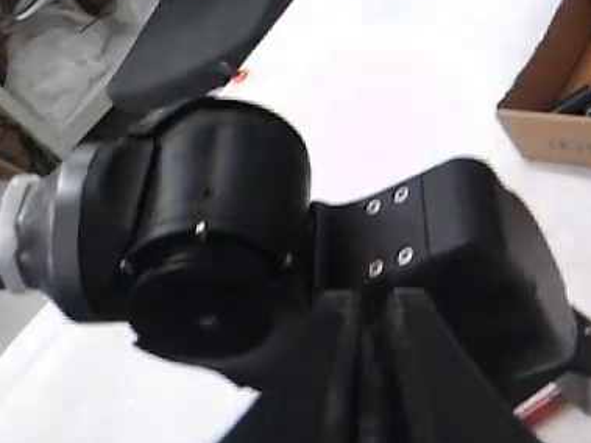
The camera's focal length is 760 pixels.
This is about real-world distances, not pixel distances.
- distance pixel column 17, row 389 and pixel column 150, row 237
- My estimate is 58.1cm.
- How far does the camera sit from pixel column 17, row 389?
- I'd estimate 75.4cm.
- What's the range from the camera to pixel column 431, row 113?
- Depth: 64.2cm.
- Tell me how far it is between pixel column 587, row 175 and pixel column 431, row 113.
- Around 16.9cm.
- I'd like the distance from the camera to pixel column 587, row 202.
- I'd estimate 49.6cm.
- Find the depth of pixel column 159, row 234.
- Maybe 22.9cm.
- How far is pixel column 150, row 237 from where the picture was taken?
- Its depth is about 23.2cm.
- Estimate the distance between the camera and pixel column 518, row 99.
- I'd estimate 52.6cm.
